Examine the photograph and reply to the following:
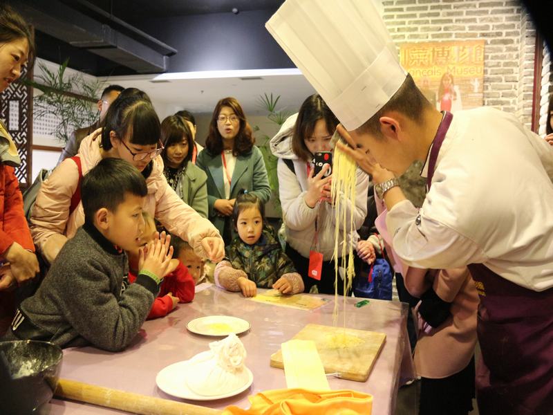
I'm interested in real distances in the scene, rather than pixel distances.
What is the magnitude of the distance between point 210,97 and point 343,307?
8643 millimetres

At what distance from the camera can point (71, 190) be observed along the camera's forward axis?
186 cm

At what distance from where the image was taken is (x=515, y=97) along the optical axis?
17.9 ft

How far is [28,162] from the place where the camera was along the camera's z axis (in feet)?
17.8

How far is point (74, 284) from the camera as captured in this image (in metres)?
1.38

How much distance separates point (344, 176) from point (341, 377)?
76cm

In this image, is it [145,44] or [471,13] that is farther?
[145,44]

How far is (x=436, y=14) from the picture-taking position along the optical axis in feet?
18.3

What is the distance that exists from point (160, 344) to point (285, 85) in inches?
301

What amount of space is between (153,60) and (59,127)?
2.21 metres

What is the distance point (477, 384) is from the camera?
1570mm

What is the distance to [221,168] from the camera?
144 inches

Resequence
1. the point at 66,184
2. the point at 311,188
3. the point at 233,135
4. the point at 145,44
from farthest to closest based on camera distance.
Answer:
the point at 145,44 > the point at 233,135 > the point at 311,188 > the point at 66,184

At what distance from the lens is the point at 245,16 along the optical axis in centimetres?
747

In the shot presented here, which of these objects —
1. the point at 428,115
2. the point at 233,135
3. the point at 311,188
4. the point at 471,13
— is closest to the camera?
the point at 428,115

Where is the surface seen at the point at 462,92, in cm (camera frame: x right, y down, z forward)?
(220, -137, 551)

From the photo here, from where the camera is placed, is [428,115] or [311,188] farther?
[311,188]

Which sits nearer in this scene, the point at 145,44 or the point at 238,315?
the point at 238,315

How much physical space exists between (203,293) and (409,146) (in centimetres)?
127

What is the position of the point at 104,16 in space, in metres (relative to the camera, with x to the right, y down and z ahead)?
(-2.47, -2.73, 6.67)

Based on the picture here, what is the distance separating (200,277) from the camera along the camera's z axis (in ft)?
8.57

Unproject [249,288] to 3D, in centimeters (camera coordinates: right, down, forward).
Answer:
(-12, 38, 218)

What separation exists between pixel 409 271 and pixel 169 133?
2.00 m
